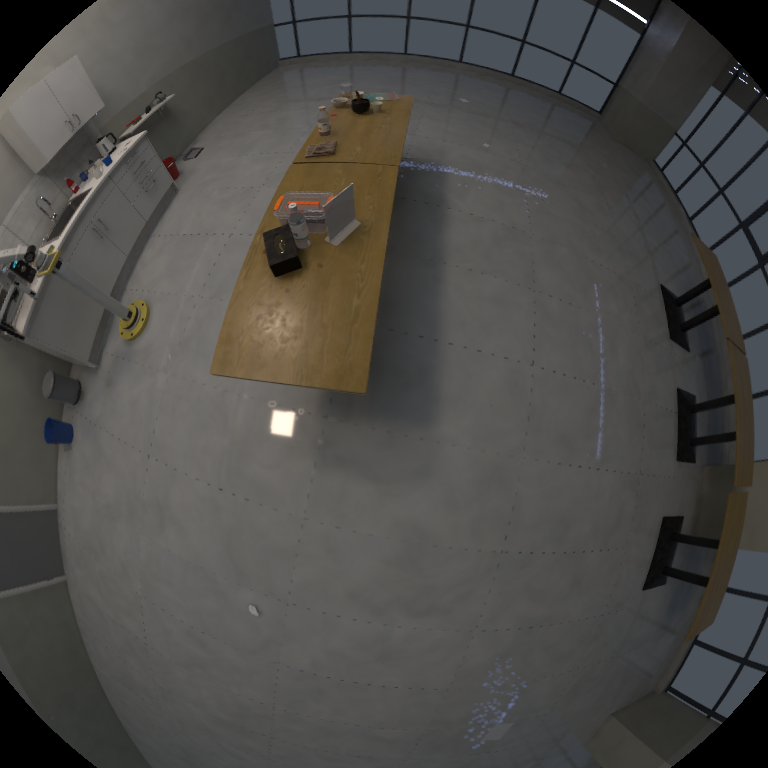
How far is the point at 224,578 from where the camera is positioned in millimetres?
1389

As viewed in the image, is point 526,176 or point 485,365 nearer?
point 485,365

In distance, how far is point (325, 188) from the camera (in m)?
1.147

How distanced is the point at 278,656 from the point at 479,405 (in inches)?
87.83

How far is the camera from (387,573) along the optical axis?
1.458m

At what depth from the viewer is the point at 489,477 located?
63.17 inches

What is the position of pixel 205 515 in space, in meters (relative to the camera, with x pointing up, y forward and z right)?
(-0.849, 1.483, -1.152)

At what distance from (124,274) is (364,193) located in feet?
8.160

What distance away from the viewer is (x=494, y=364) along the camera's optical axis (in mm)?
1764

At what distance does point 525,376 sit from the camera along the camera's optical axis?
1754 mm

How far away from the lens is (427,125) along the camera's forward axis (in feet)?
7.951

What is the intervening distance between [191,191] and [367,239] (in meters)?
2.684

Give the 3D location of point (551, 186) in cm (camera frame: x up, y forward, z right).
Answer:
(215.7, 226.1, 183.0)

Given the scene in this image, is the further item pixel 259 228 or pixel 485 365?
pixel 485 365

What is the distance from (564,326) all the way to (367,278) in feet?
5.390

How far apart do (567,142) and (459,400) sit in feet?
14.782

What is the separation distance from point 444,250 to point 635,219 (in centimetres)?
309.3

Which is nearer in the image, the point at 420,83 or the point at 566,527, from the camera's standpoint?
the point at 566,527

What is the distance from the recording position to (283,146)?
226.6 cm

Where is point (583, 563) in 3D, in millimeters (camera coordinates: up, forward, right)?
(-1308, 1462, 1454)

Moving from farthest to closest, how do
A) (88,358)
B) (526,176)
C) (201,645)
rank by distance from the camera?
(526,176) > (88,358) > (201,645)

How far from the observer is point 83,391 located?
1609 mm

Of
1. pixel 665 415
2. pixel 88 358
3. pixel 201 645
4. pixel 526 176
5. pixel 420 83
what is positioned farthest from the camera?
pixel 420 83
